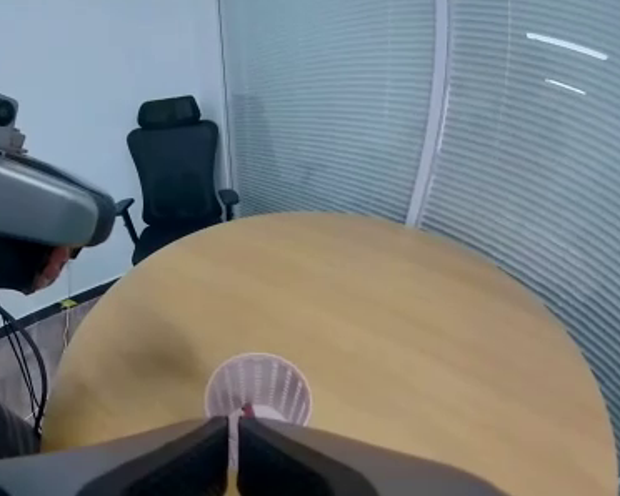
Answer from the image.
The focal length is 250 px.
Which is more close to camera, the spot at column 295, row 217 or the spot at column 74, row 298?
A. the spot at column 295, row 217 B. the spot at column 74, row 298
A
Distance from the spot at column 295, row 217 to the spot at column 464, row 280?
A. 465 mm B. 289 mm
A
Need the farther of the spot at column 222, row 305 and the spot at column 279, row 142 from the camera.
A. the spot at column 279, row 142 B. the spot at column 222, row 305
A
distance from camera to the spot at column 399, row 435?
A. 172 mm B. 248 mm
B
